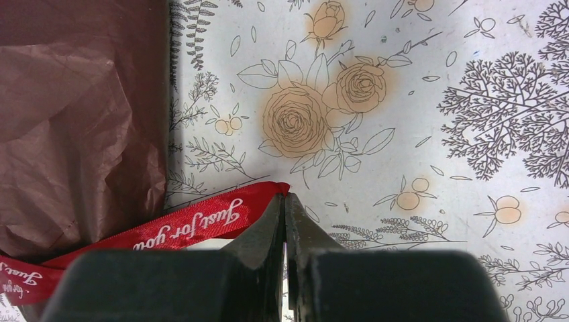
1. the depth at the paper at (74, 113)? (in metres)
0.154 metres
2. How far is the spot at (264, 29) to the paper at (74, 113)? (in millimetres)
113 millimetres
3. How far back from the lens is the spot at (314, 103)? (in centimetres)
16.4 centimetres
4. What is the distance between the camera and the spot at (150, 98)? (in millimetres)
165 millimetres
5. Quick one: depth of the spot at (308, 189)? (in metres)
0.175 metres
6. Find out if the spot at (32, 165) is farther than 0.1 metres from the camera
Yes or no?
Yes
